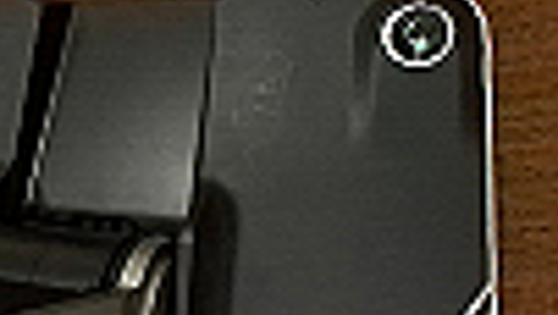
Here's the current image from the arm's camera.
viewer distance to the point at (x=406, y=8) ... 42 cm
viewer distance to the point at (x=135, y=46) ... 51 cm
camera-to-point at (x=411, y=13) distance ... 42 cm
the point at (x=439, y=46) camera distance ... 42 cm
the point at (x=301, y=157) camera depth ... 42 cm
distance from camera to the point at (x=118, y=58) ... 50 cm
distance from camera to the point at (x=334, y=163) ... 42 cm
